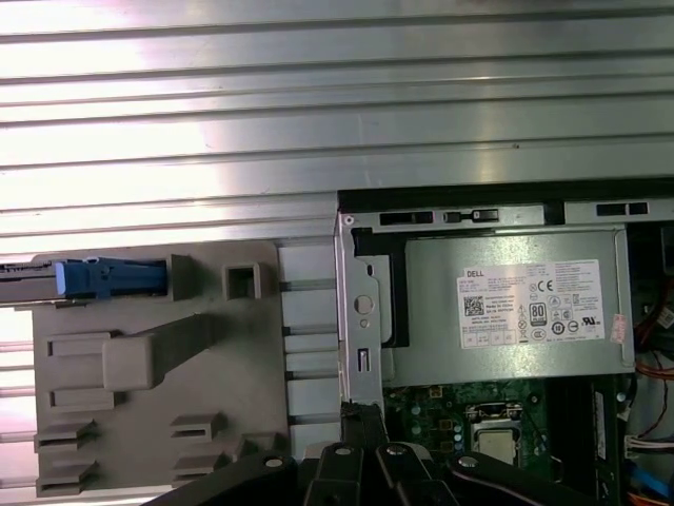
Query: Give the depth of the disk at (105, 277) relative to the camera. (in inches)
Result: Maybe 9.7 in.
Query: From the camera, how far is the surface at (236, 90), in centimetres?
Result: The depth is 38.0 cm.
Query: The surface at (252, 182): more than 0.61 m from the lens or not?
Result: no
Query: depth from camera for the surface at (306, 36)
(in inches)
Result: It's 15.1 in away.
